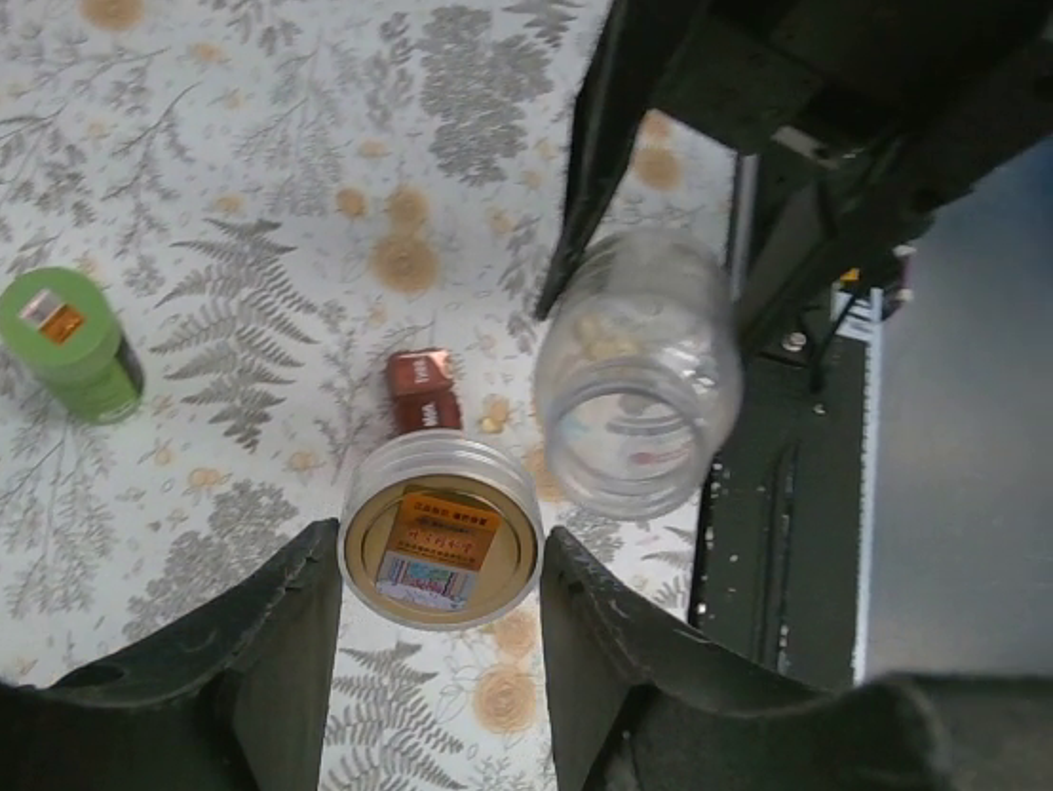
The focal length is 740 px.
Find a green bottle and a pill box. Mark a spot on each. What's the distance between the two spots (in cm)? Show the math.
Green bottle: pixel (67, 345), depth ≈ 34.0 cm
Pill box: pixel (422, 388), depth ≈ 46.1 cm
Gap in the image plane ≈ 16.1 cm
Depth gap = 46.1 - 34.0 = 12.1 cm
Total distance = √(gap in the image plane² + depth gap²) = √(16.1² + 12.1²) = 20.1 cm
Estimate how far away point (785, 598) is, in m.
0.506
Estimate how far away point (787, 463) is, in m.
0.531
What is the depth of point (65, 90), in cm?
47.9
